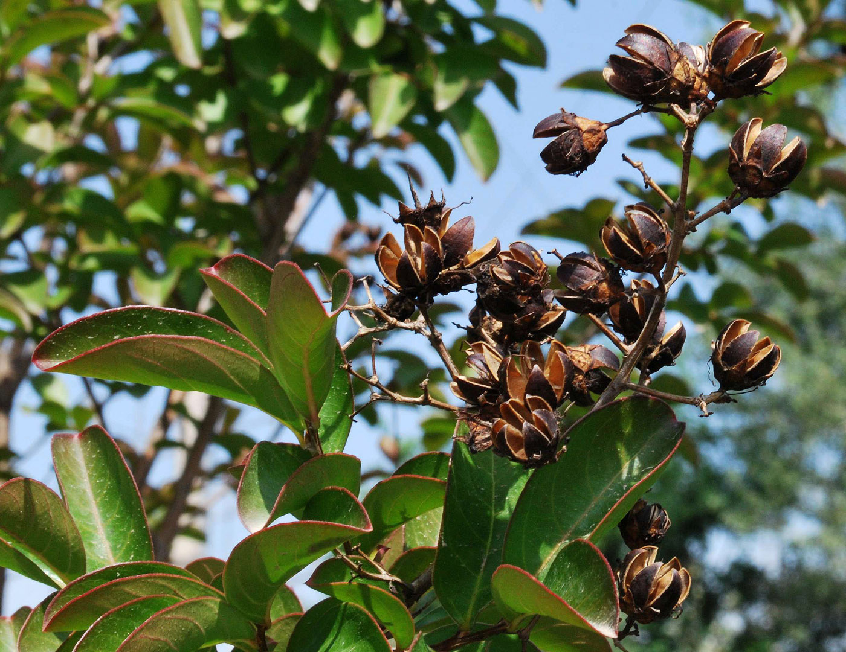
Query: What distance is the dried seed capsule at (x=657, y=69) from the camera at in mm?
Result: The camera sees the dried seed capsule at (x=657, y=69) at a depth of 205 mm.
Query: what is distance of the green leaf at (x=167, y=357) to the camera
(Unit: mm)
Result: The estimated depth of the green leaf at (x=167, y=357) from the camera is 201 mm.
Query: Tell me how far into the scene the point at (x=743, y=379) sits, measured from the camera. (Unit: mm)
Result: The distance from the camera to the point at (x=743, y=379) is 206 mm.
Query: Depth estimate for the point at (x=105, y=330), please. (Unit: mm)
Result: The camera sees the point at (x=105, y=330) at a depth of 202 mm.
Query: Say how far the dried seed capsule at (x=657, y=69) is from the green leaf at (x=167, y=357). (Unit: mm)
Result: The segment joining the dried seed capsule at (x=657, y=69) and the green leaf at (x=167, y=357) has a length of 92 mm.
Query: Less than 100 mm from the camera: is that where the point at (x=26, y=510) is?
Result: no
